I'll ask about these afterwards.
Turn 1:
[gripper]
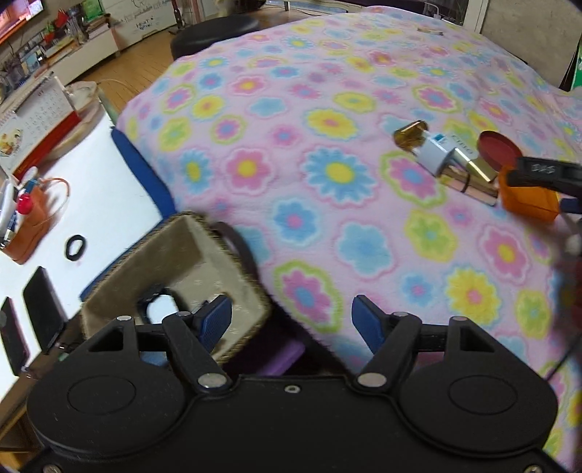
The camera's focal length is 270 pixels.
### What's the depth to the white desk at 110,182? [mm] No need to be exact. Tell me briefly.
Estimated at 419 mm.

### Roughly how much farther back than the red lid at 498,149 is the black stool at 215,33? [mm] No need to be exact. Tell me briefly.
Around 508 mm deeper.

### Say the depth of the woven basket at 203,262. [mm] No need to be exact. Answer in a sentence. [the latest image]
It's about 391 mm away.

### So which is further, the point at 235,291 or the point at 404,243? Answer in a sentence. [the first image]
The farther one is the point at 235,291.

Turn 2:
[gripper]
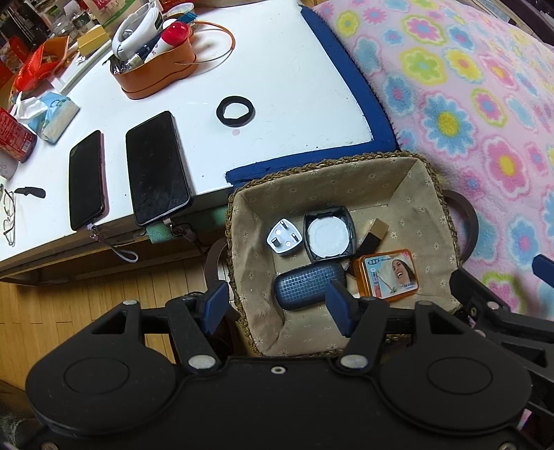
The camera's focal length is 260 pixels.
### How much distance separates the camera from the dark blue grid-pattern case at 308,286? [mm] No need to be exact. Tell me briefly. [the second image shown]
About 291 mm from the camera.

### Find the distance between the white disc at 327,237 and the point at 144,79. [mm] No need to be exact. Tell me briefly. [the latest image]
360 mm or so.

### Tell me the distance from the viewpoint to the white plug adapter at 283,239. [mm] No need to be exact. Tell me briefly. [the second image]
Estimated at 307 mm.

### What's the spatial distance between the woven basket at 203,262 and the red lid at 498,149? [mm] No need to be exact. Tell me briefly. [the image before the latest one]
Close to 456 mm.

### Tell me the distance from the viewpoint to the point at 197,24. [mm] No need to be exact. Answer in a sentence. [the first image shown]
It's 872 mm away.

